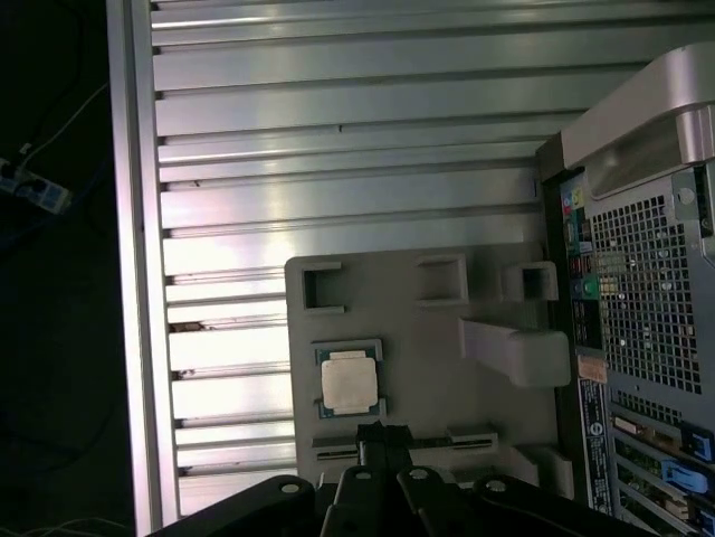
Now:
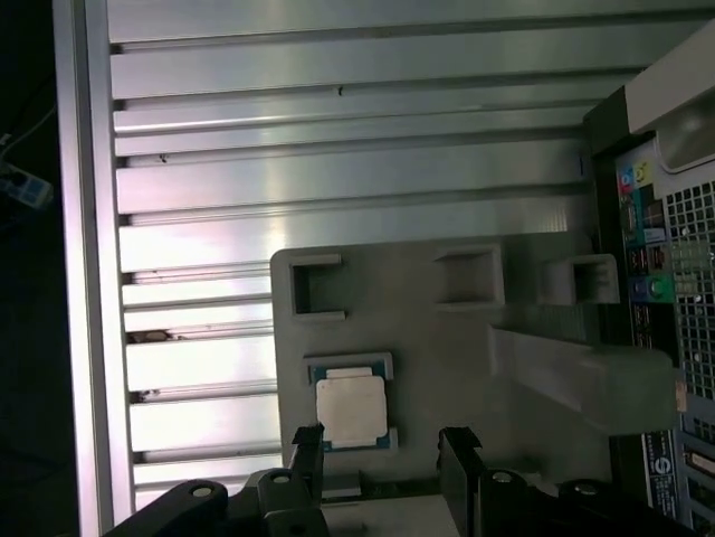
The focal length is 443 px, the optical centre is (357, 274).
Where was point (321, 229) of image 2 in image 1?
[325, 241]
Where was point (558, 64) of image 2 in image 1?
[516, 106]
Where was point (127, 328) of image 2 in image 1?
[170, 320]
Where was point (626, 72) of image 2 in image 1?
[572, 112]
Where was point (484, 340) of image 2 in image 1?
[455, 330]
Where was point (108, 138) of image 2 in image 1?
[154, 167]
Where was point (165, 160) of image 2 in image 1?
[199, 185]
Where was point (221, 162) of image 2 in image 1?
[245, 187]
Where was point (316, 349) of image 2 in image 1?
[322, 337]
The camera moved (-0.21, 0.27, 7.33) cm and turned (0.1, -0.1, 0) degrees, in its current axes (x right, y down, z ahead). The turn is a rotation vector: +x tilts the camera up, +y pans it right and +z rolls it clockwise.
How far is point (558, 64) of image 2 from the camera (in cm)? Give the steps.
Same point in image 1: (516, 106)
Lens distortion: small
With the camera's turn undone = (516, 106) rotated by (-0.1, 0.1, 0) degrees = (517, 107)
Shift in y = 107 - 64 = 43 px
Pixels from centre = 107 - 274 = -167 px
Depth = (focal length * move down - pixels from centre * move ahead) / shift = (443 * 0.27 - (-167) * 7.33) / 43 = (119.61 - (-1224.11)) / 43 = 1343.72 / 43 = 31.2 cm
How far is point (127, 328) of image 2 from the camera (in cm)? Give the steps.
Same point in image 1: (170, 320)
Lens distortion: small
With the camera's turn undone = (170, 320) rotated by (-0.1, 0.1, 0) degrees = (171, 321)
Shift in x = 171 - 127 = 44 px
Pixels from centre = 171 - 357 = -186 px
Depth = (focal length * move right - pixels from centre * move ahead) / shift = (443 * (-0.21) - (-186) * 7.33) / 44 = (-93.03 - (-1363.38)) / 44 = 1270.35 / 44 = 28.9 cm
